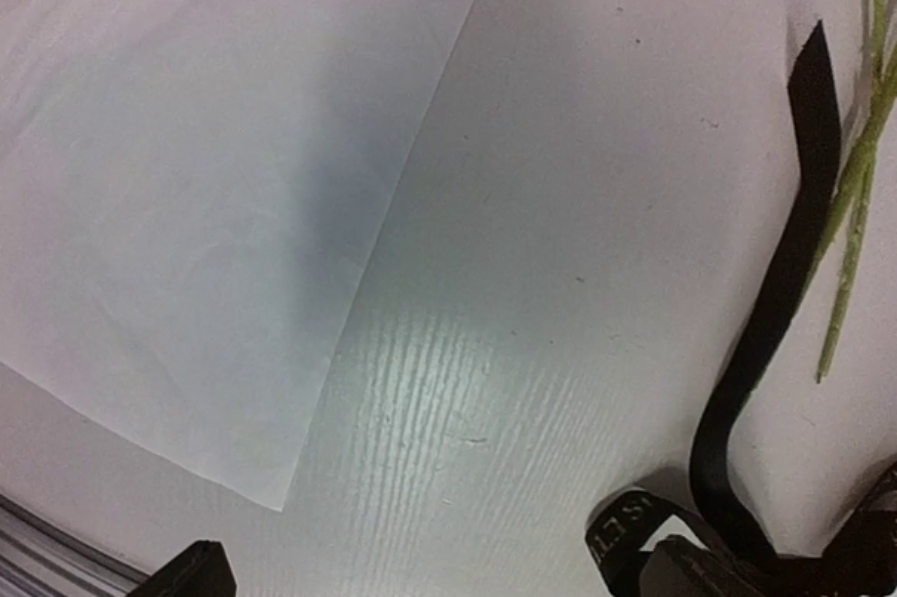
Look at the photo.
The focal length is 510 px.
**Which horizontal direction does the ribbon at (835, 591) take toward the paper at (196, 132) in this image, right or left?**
left

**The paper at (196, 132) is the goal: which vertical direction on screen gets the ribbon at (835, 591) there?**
up

